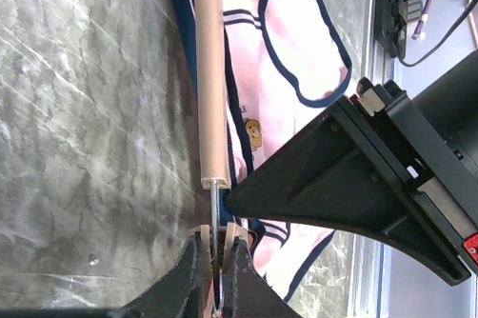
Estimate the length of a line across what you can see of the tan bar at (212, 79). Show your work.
Real size ≈ 1.0 cm
Edge pixels: (197, 80), (224, 79)
Apparent size = √((224 − 197)² + (80 − 79)²) = 27 px
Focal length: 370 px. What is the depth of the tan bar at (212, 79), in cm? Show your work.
Distance from the camera = focal length × real size / apparent size = 370 × 1.0 / 27 = 13.7 cm
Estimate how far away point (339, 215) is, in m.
0.186
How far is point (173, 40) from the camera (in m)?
0.217
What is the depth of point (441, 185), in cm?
15.1
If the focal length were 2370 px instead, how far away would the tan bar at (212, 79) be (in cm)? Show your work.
Distance from the camera = focal length × real size / apparent size = 2370 × 1.0 / 27 = 87.8 cm
